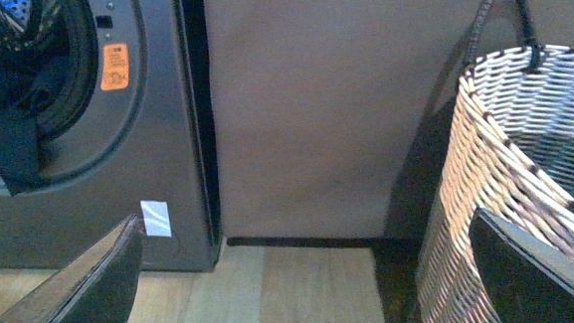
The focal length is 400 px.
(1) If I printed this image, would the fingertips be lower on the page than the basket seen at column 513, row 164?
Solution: Yes.
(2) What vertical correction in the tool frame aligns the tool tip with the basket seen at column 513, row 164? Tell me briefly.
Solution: Go 77 mm down.
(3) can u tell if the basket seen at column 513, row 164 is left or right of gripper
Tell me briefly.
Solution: Right, judging by the image.
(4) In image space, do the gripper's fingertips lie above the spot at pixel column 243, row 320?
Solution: Yes.
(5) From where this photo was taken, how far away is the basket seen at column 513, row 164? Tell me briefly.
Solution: I'd estimate 256 mm.
